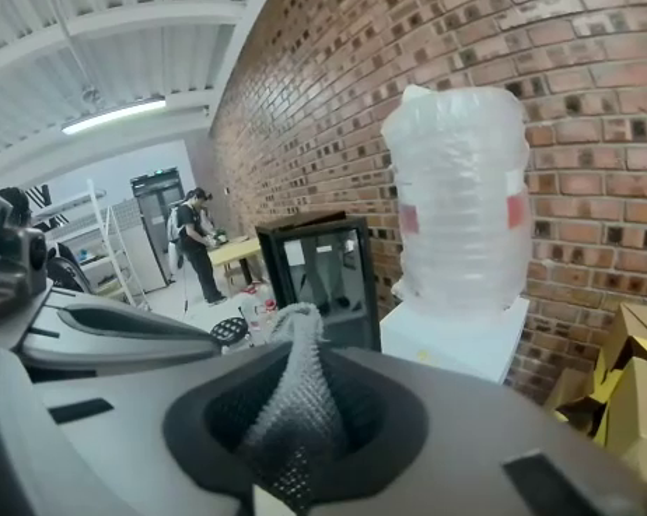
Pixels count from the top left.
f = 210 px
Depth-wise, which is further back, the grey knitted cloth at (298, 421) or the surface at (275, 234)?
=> the surface at (275, 234)
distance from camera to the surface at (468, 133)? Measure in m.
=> roughly 0.244 meters
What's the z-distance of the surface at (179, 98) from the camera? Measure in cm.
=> roughly 184.9 centimeters
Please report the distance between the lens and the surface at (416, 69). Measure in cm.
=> roughly 41.2 centimeters
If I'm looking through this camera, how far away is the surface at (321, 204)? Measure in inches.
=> roughly 41.2 inches
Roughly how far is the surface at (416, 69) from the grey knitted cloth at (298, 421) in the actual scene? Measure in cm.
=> roughly 69.8 centimeters
